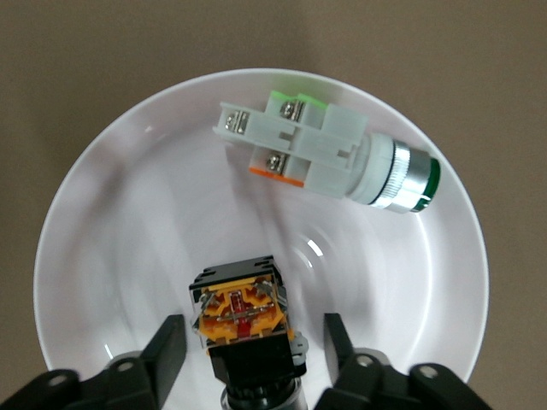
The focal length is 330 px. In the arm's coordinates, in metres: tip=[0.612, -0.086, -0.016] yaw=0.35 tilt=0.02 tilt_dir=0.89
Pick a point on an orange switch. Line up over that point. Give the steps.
Orange switch: at (243, 319)
Spot straight below the gripper: (253, 326)
Offset right in the picture ≈ -0.002 m
Offset up in the picture ≈ 0.021 m
Picture right, in the arm's axes = (cos(yaw), sin(yaw)) = (cos(0.35), sin(0.35)) = (0.939, 0.343)
Picture up, in the arm's axes = (-sin(yaw), cos(yaw)) = (-0.343, 0.939)
Move = offset right × picture right + offset up × picture up = -0.002 × (0.939, 0.343) + 0.021 × (-0.343, 0.939) = (-0.009, 0.019) m
New position = tip + move = (0.612, -0.086) + (-0.009, 0.019) = (0.603, -0.067) m
Distance to move = √((-0.009)² + 0.019²) = 0.021 m
Lined up before the move (within 0.02 m)? 0.021 ≥ 0.02, so no
